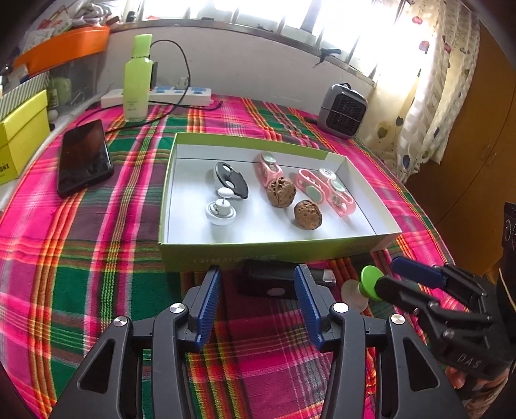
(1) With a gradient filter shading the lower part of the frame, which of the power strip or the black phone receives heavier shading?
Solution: The black phone.
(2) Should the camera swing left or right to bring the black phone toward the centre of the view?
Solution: Left.
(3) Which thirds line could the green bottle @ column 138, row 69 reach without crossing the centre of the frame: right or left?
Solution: Left.
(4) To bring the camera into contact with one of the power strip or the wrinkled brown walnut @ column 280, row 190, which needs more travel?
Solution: The power strip.
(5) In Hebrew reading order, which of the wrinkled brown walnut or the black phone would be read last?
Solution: The black phone.
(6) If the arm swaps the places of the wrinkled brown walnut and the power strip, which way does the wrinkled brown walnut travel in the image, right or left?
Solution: Left.
